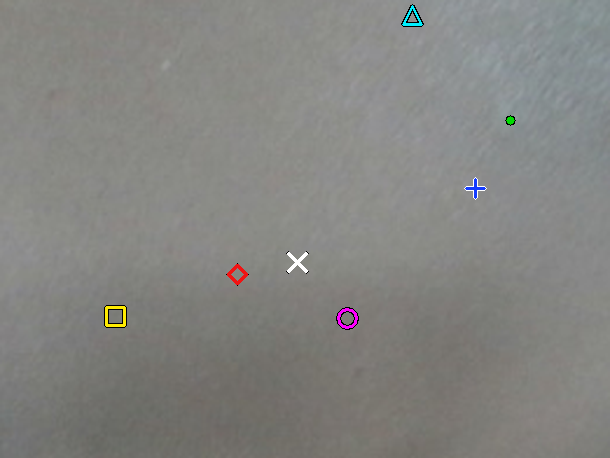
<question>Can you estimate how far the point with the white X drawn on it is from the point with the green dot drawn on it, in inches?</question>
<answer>Straight line: 1.7 inches.</answer>
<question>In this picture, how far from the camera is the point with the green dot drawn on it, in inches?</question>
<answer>Around 6.2 inches.</answer>
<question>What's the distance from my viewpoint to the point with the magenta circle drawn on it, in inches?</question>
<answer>Estimated at 6.2 inches.</answer>
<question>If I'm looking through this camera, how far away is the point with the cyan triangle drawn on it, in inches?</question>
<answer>I'd say 6.2 inches.</answer>
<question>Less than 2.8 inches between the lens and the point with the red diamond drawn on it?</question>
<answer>nope</answer>
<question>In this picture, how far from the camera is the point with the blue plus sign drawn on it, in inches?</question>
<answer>The camera is 6.2 inches from the point with the blue plus sign drawn on it.</answer>
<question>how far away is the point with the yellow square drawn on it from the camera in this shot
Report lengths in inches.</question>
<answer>It's roughly 6.3 inches from the lens.</answer>
